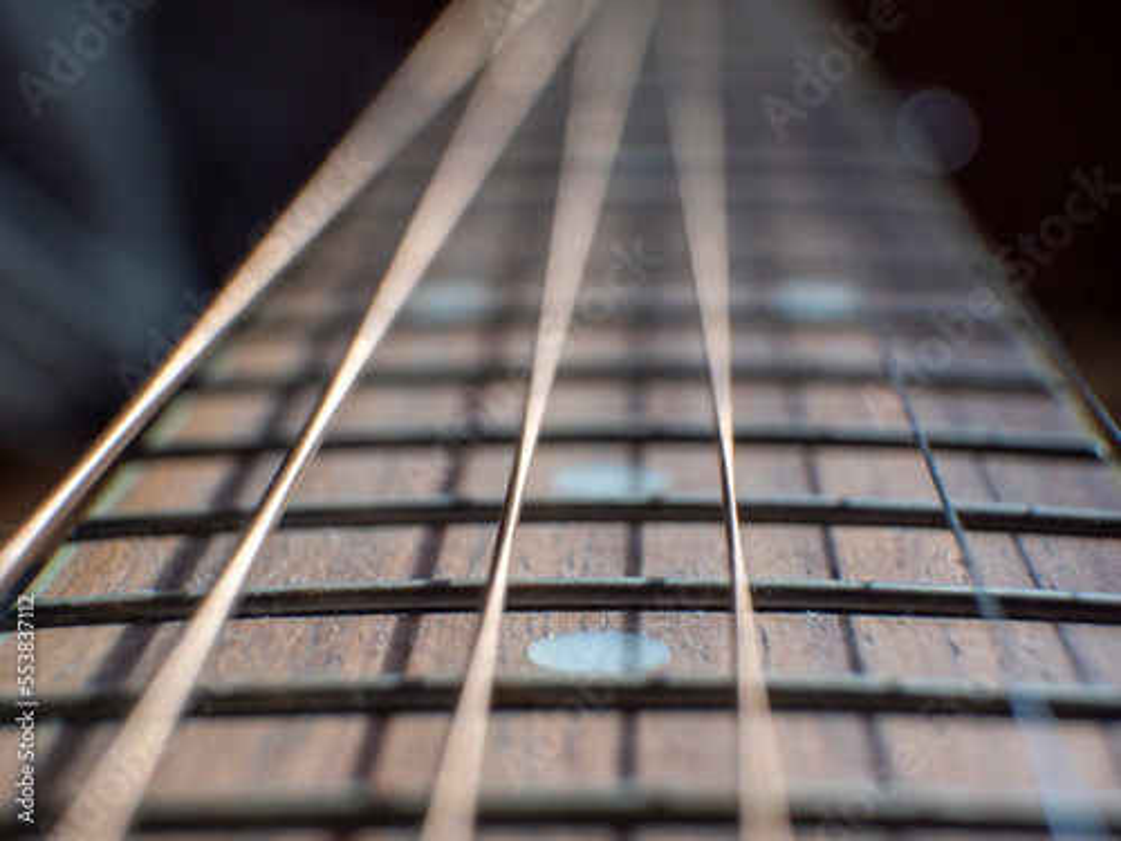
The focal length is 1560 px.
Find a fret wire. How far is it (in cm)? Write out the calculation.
Position in the image: (655, 433)
Edges: (131, 454), (1092, 440)
Size in pixels = √((1092 - 131)² + (454 - 440)²) = 961 px
True size ≈ 5.4 cm
Distance from the camera = focal length · true size / size in pixels = 1560 · 5.4 / 961 = 8.8 cm
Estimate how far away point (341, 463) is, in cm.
8.7
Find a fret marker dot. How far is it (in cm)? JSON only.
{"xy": [599, 653], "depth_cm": 7.0}
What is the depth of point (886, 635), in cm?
7.1
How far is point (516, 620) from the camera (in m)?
0.072
